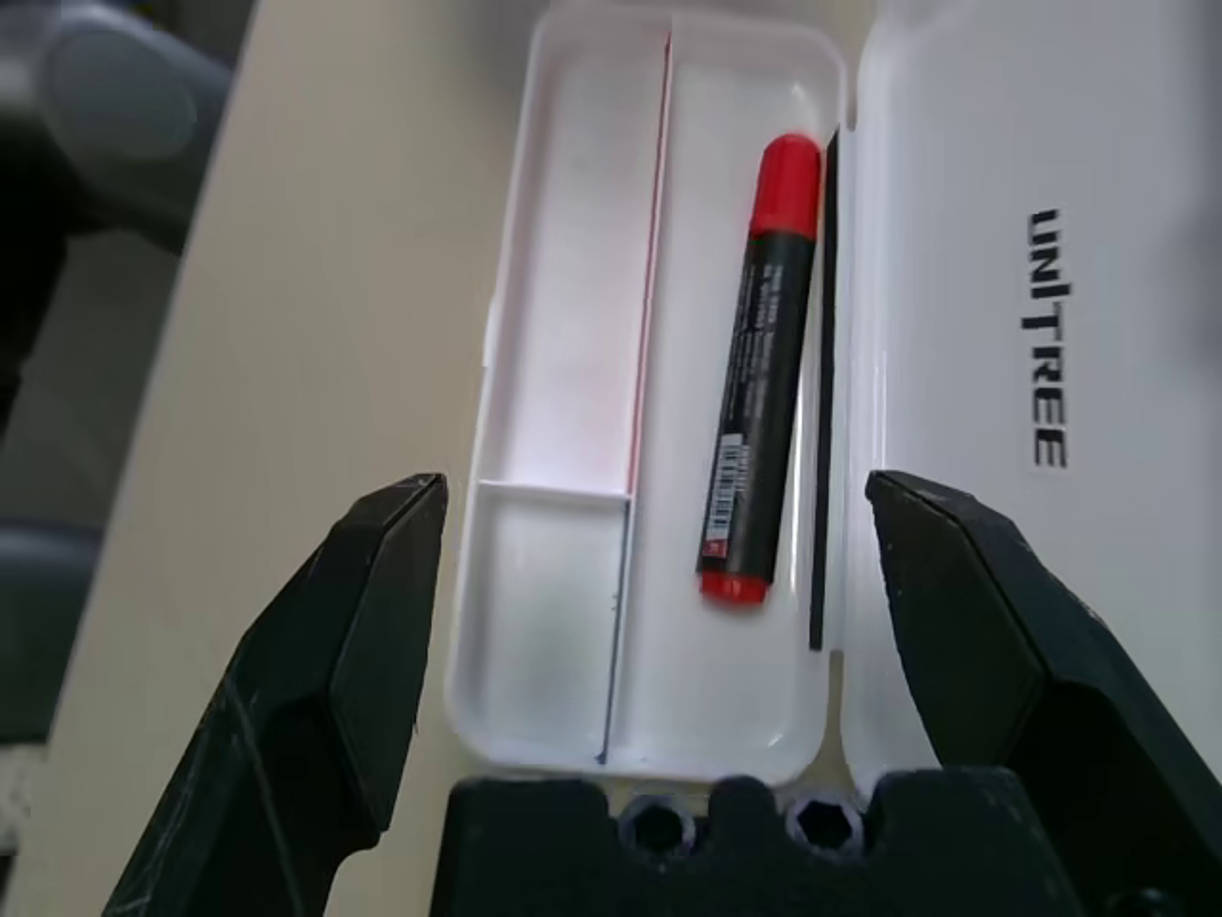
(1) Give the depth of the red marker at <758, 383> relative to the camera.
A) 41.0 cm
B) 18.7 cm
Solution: B)
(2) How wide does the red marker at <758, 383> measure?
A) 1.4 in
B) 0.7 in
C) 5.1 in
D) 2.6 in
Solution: B)
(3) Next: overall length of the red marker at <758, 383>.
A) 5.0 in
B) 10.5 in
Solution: A)
